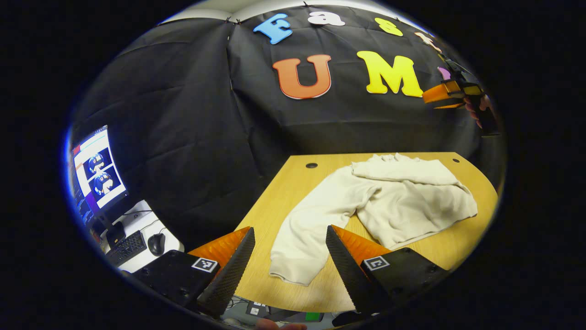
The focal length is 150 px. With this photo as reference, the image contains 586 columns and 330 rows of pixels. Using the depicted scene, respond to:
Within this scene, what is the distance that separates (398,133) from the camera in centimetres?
58.6

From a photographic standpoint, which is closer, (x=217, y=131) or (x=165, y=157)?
(x=165, y=157)

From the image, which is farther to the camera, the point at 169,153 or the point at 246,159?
the point at 246,159

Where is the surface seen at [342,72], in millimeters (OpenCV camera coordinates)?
(249, -531, 533)

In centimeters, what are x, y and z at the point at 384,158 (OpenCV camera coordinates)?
(40.4, -4.8, 54.4)

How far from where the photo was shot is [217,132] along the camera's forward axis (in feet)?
2.111

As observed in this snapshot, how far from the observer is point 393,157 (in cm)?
55.1

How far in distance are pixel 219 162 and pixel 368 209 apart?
681 millimetres

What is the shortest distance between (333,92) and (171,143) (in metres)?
0.796

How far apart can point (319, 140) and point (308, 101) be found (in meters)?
0.233

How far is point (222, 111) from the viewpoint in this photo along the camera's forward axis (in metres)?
0.643

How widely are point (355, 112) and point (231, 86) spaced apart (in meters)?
0.679

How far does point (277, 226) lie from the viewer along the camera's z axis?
12.66 inches

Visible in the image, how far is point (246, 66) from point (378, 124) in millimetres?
782

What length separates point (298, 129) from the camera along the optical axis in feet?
2.395

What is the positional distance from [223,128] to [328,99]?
54.5cm

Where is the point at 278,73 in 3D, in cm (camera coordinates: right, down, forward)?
(-7.1, -57.3, 62.3)

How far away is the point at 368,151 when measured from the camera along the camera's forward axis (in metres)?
0.684

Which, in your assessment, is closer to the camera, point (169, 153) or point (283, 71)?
point (169, 153)

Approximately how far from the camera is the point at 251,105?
70.6cm

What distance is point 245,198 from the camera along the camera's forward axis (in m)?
0.817
